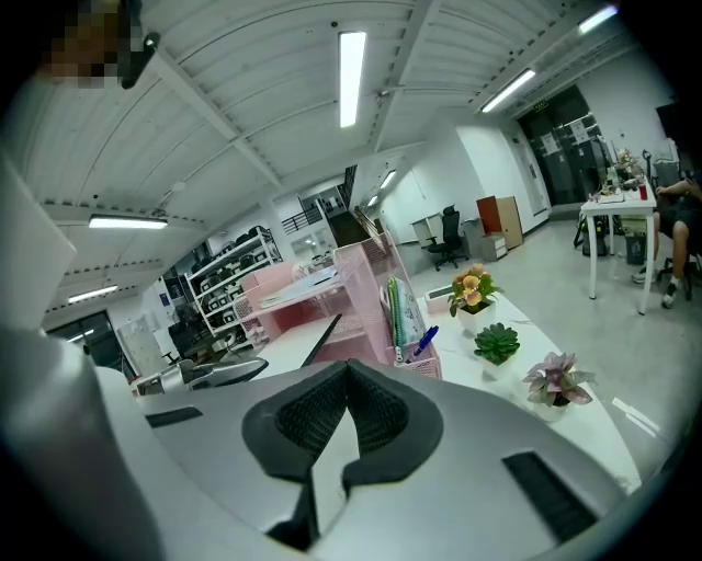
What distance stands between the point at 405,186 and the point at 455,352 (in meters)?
5.165

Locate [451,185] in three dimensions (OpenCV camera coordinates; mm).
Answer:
(2068, -1893, 2824)

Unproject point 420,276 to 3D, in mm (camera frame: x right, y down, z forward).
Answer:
(1401, -27, 3146)

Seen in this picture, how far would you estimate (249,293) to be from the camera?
15.18 inches

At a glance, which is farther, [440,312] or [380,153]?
[380,153]

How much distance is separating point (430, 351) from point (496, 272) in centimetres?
244.8

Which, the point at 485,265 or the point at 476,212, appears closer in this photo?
the point at 485,265

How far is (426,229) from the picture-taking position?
3.988 m

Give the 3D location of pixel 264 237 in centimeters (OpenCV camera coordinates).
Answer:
(-155.4, -74.5, 277.7)

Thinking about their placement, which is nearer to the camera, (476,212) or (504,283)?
(504,283)

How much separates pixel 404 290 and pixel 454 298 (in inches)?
4.69

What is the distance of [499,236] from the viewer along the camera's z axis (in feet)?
6.705

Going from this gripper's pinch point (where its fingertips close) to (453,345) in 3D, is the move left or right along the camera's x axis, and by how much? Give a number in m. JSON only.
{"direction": "right", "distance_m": 0.237}

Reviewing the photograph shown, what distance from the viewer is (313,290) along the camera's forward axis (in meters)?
0.268

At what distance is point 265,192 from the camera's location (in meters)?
2.912

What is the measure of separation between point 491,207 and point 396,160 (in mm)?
2825

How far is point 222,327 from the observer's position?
115.50 inches

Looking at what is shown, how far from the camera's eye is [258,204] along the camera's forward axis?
3.050m

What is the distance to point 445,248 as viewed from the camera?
283.9 cm

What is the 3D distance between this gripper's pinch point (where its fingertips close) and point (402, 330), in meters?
0.223

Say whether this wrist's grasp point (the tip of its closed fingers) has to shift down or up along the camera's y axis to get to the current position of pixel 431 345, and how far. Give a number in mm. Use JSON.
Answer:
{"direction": "down", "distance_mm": 65}

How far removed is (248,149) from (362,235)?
5.038m

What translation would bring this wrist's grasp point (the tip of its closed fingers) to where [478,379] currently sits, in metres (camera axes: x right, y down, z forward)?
(0.227, 0.122, 0.109)

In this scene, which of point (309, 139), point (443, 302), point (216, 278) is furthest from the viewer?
point (216, 278)

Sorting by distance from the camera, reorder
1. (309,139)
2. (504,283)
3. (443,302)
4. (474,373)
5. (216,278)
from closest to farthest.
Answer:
(474,373) → (443,302) → (504,283) → (309,139) → (216,278)

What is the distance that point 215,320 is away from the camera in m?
3.001

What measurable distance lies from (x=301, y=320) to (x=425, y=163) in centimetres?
433.3
